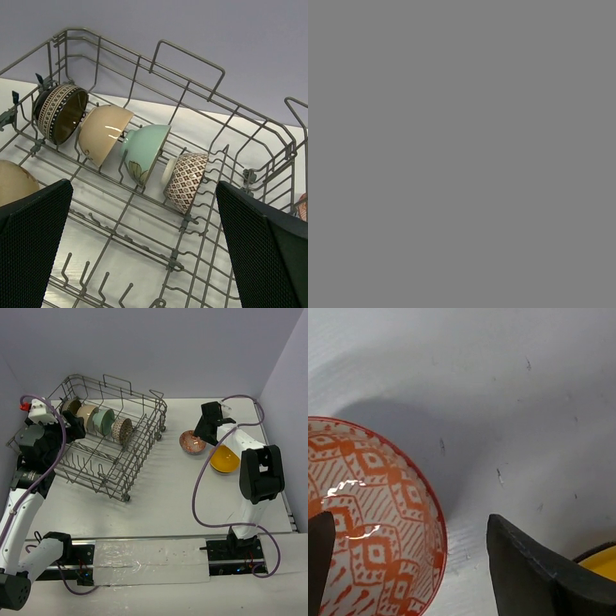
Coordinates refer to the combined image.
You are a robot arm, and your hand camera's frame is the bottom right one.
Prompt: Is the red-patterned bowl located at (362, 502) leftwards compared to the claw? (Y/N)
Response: Y

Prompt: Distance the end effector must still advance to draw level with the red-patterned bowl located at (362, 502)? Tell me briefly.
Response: Approx. 0.045 m.

